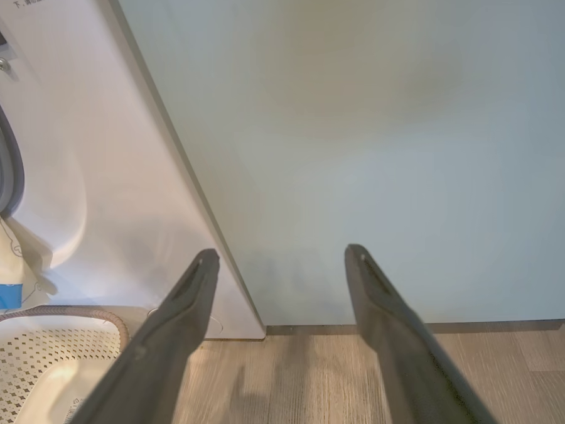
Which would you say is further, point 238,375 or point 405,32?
point 238,375

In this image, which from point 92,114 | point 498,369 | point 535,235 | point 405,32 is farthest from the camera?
point 498,369

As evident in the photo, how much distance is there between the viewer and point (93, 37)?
0.579 feet

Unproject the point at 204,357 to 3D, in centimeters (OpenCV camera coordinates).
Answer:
(-13.1, 25.0, 51.2)

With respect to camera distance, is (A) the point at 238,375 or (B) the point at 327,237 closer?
(B) the point at 327,237

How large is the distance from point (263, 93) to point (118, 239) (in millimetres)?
226

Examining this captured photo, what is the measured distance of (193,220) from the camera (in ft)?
0.945

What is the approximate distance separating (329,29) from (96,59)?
0.467 ft

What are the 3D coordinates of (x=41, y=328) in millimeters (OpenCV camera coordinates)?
(-388, 188, 475)

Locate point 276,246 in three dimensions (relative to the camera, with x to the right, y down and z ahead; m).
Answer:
(-0.005, 0.036, 0.307)

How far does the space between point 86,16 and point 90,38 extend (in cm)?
1.2

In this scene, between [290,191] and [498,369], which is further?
[498,369]

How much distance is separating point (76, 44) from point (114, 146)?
0.241ft

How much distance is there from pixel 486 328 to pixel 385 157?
1.358 ft

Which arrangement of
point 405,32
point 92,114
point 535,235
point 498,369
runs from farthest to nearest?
point 498,369
point 535,235
point 92,114
point 405,32

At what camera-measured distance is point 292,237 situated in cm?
29.6

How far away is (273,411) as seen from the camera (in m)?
0.436

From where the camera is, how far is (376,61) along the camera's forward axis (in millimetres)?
177

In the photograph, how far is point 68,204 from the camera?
1.005 feet

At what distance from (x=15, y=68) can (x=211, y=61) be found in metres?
0.151

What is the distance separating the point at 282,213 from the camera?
27.3cm

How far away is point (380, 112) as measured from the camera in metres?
0.199

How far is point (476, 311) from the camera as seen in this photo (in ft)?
1.252
